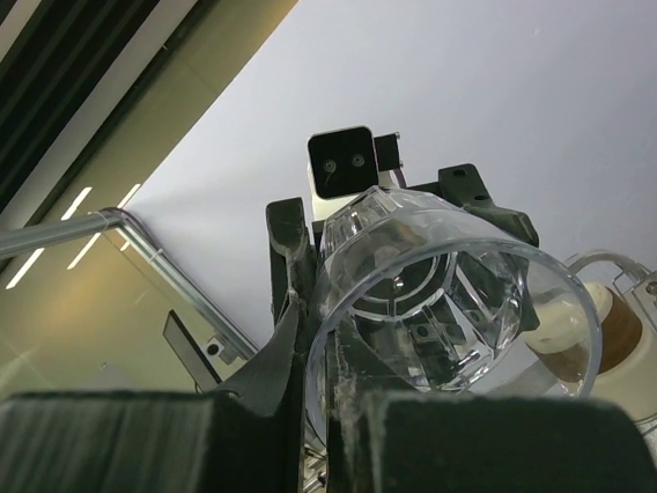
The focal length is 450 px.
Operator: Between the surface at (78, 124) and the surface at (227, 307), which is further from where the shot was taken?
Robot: The surface at (78, 124)
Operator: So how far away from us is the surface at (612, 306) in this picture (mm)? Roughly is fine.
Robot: 322 millimetres
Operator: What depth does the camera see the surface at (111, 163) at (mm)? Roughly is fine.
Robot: 2600 millimetres
